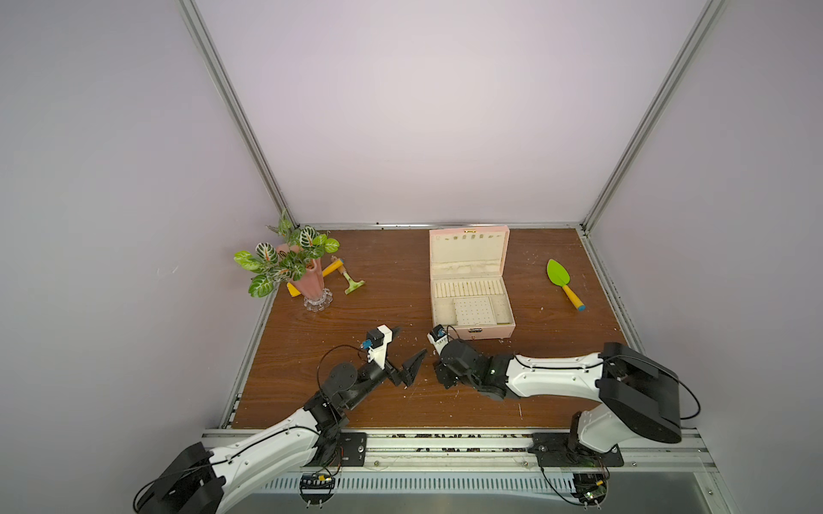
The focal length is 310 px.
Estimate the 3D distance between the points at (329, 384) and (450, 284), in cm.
49.3
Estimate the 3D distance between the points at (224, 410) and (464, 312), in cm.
72.5
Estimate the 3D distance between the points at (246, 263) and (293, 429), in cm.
40.7
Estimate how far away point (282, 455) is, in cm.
54.6
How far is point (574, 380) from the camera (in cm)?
49.0
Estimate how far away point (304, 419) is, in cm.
60.0
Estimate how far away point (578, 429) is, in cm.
64.7
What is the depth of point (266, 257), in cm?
80.4
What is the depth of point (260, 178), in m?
1.05
